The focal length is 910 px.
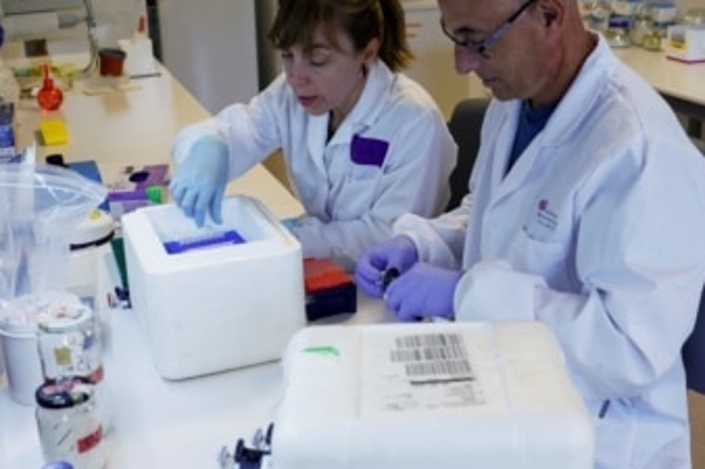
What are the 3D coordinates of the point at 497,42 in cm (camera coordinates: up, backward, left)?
(29, -136, -22)

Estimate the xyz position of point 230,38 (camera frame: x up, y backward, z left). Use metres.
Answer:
(1.12, -5.16, 0.69)

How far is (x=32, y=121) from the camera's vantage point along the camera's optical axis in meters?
2.91

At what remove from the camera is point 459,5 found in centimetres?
136

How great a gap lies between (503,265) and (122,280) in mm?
687

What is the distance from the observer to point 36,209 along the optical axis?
175cm

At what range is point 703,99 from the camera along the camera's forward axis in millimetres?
2813

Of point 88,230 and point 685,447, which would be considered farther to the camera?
point 88,230

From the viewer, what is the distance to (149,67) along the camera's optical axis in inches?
142

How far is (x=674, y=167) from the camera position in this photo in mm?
1232

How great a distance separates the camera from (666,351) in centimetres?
122

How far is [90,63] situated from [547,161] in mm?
2612

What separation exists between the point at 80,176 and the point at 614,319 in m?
1.30

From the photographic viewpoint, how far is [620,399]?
1.33 metres

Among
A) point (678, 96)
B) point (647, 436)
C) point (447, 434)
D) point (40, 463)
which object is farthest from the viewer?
point (678, 96)

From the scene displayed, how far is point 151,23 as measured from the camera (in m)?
5.19

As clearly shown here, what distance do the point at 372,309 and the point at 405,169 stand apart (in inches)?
18.9

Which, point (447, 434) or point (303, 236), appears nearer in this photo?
point (447, 434)

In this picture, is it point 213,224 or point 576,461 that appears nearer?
point 576,461

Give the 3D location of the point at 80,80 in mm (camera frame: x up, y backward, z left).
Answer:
(593, -3513, 1036)

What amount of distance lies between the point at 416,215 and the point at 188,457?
84cm

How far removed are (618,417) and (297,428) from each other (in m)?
0.71

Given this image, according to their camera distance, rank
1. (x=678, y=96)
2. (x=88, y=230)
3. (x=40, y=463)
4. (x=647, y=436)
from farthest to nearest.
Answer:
(x=678, y=96) → (x=88, y=230) → (x=647, y=436) → (x=40, y=463)
